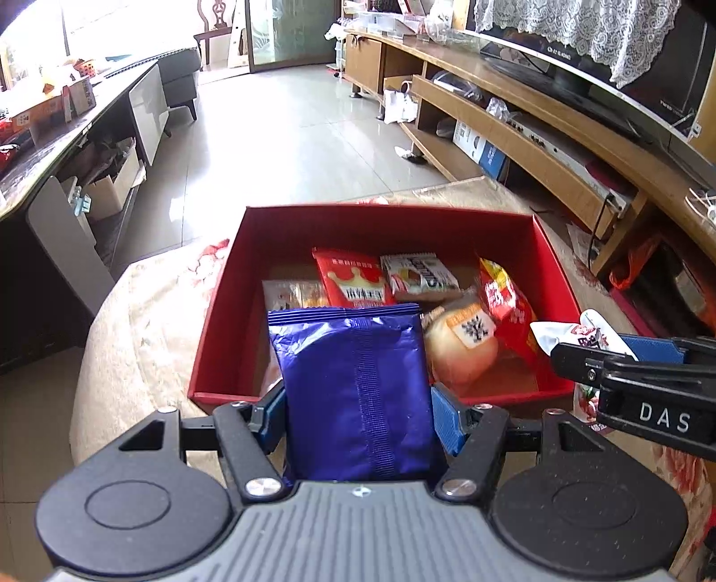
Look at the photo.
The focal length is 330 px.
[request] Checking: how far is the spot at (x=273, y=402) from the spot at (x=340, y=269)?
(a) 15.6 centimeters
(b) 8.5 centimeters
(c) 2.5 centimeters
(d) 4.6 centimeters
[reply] a
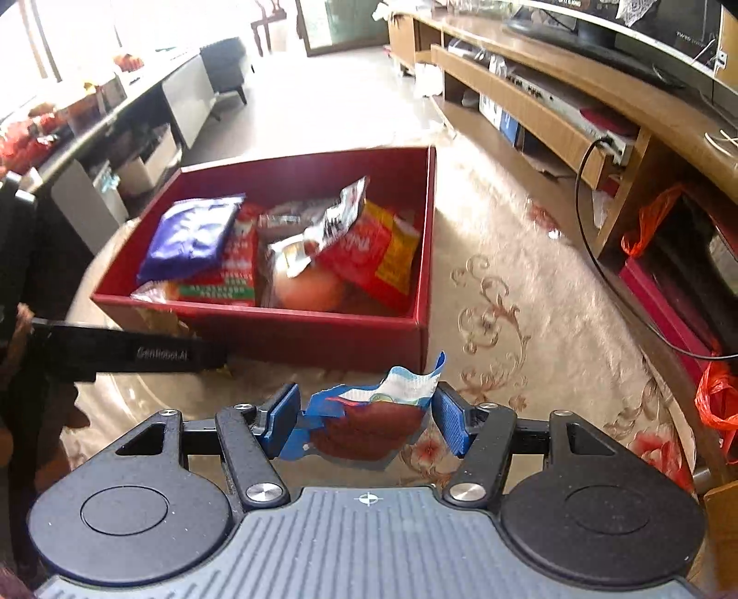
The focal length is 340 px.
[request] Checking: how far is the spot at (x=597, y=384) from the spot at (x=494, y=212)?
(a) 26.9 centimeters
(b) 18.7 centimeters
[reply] b
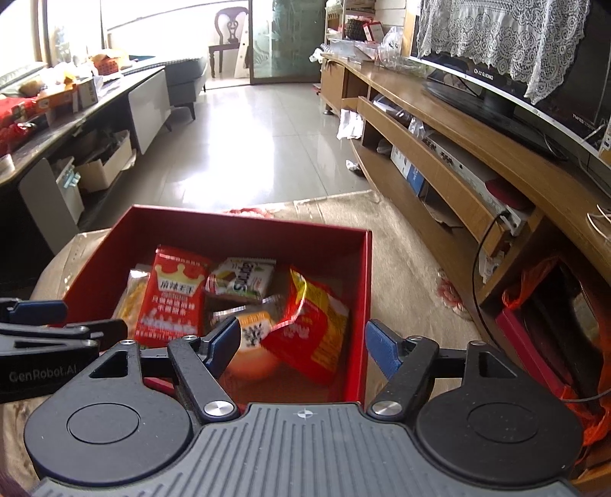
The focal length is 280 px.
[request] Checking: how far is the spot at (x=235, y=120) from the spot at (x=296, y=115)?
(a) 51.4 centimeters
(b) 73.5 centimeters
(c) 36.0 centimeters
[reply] c
